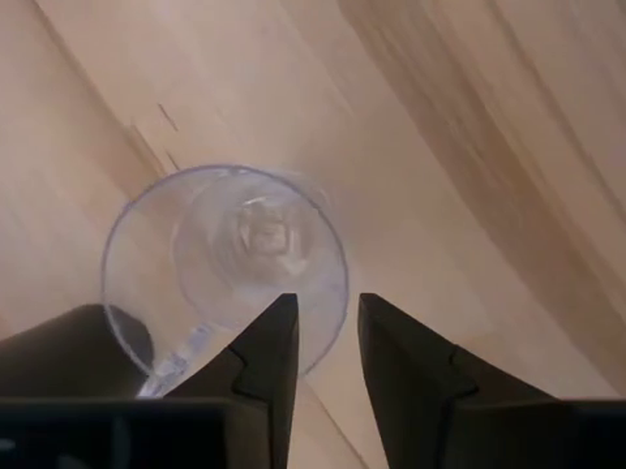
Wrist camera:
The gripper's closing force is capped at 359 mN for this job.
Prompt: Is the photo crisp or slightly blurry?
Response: Slightly blurry

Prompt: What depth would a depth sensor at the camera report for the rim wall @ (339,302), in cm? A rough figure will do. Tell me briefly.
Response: Somewhere near 20 centimetres.

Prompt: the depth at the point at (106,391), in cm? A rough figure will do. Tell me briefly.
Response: 17 centimetres.

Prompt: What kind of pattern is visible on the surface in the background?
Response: Wood grain with darker streaks

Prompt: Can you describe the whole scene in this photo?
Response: A clear, round, cup-like container is seen from above on a light wooden surface. The dark fingers of a gripper reach in from the bottom edge, overlapping the container's rim. A dark, rounded object is partly visible at the lower left.

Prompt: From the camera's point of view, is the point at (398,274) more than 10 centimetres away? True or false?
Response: true

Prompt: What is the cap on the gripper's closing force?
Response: 359 mN

